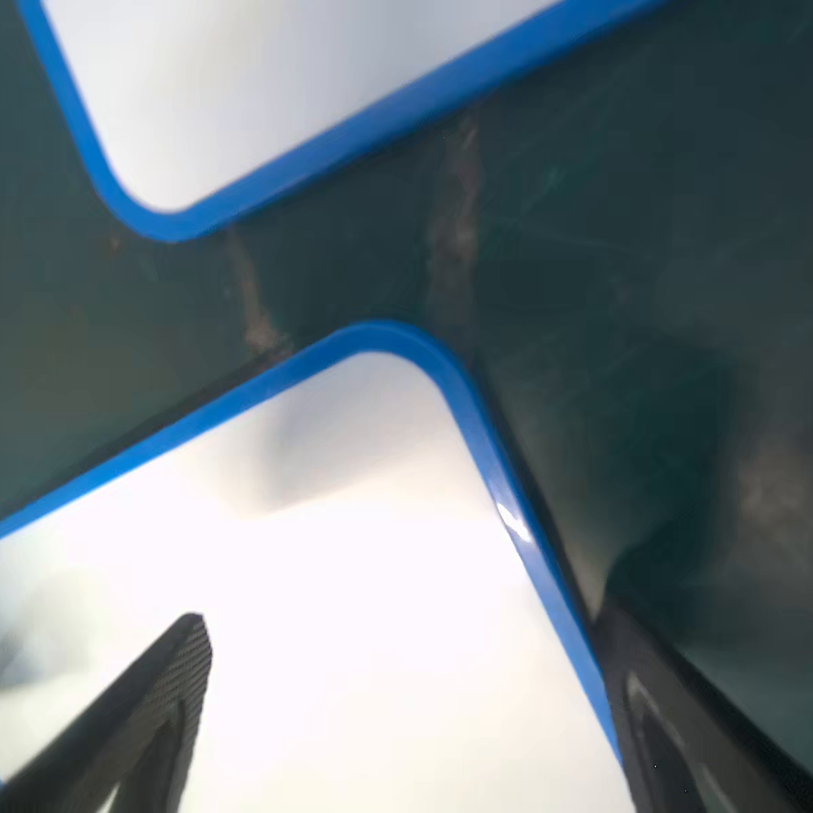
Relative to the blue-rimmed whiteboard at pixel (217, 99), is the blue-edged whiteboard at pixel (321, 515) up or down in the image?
Down
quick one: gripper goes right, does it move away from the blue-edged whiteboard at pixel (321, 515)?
Yes
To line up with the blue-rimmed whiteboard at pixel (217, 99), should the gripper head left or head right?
Left
